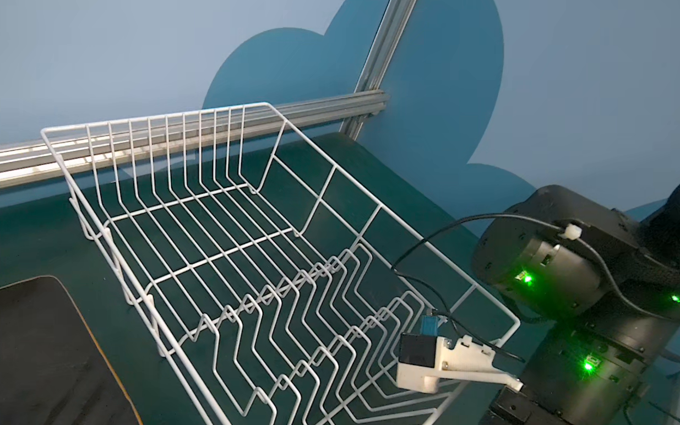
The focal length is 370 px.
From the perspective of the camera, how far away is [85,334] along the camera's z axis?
27.2 centimetres

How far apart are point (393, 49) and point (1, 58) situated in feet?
2.12

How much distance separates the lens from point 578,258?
26.2 cm

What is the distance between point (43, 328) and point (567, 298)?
0.39m

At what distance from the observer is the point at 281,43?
61.3 centimetres

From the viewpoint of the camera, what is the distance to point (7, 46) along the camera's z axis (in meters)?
0.33

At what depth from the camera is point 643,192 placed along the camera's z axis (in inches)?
26.27

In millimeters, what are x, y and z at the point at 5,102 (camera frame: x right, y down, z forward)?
(-354, -113, 347)

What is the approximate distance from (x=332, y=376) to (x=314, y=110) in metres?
0.46

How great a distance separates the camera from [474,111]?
0.76 metres

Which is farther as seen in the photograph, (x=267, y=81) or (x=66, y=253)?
(x=267, y=81)

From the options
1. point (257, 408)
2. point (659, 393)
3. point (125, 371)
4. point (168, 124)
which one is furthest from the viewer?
point (659, 393)

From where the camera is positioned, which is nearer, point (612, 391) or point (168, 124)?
point (612, 391)

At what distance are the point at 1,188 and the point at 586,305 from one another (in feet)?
1.69

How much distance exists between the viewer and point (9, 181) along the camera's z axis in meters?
0.33

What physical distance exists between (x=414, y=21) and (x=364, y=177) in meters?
0.28

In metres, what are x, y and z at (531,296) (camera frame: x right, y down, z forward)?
(0.121, 0.054, 0.270)

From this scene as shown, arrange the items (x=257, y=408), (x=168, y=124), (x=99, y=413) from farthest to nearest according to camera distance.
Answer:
(x=168, y=124) > (x=257, y=408) > (x=99, y=413)

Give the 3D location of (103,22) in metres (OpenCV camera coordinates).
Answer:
(-0.261, -0.195, 0.393)

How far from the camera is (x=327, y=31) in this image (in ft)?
2.23

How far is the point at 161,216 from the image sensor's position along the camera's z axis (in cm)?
44.6

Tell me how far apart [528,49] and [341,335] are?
1.747ft

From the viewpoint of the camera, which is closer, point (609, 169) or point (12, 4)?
point (12, 4)
